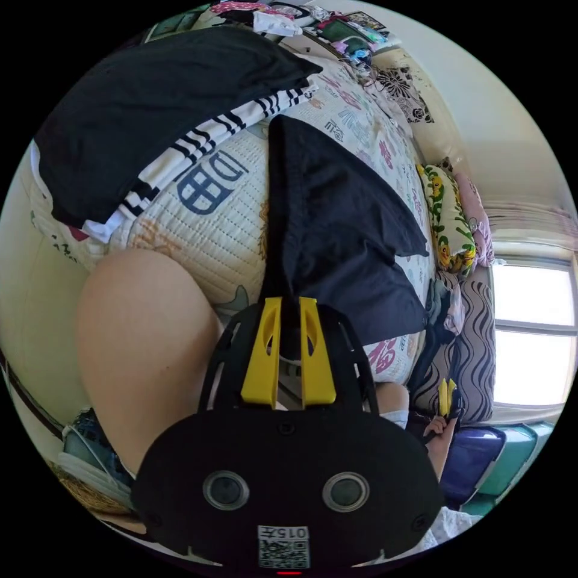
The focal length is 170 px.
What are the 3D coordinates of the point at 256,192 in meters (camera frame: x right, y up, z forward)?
(-0.042, 0.119, 0.173)

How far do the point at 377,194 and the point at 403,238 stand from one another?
16.2cm

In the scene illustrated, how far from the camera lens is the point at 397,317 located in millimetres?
424

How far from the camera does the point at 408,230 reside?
0.463 metres

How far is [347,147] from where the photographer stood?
283 millimetres

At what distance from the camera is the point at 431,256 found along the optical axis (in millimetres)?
883

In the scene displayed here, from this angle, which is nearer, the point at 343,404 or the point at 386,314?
the point at 343,404

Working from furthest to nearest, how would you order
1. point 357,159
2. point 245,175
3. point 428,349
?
point 428,349 → point 357,159 → point 245,175

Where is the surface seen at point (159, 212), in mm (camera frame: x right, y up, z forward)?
(-123, 76, 116)

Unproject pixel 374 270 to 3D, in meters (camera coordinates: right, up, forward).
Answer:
(0.166, 0.049, 0.316)

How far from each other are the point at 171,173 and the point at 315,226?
19.8 cm

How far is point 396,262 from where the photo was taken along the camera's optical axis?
41.9 centimetres

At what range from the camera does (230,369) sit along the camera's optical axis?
7.0 cm

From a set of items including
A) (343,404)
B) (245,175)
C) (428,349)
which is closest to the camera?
(343,404)

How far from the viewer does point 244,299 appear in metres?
0.193

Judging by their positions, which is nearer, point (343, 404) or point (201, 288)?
point (343, 404)

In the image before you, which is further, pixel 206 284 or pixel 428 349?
pixel 428 349

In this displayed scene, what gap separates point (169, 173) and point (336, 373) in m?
0.196

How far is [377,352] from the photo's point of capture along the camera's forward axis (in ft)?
1.261

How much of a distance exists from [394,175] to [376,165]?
0.183 meters

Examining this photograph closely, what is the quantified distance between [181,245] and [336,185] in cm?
26.4

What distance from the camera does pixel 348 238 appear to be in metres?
0.269

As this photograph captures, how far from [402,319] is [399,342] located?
0.082m
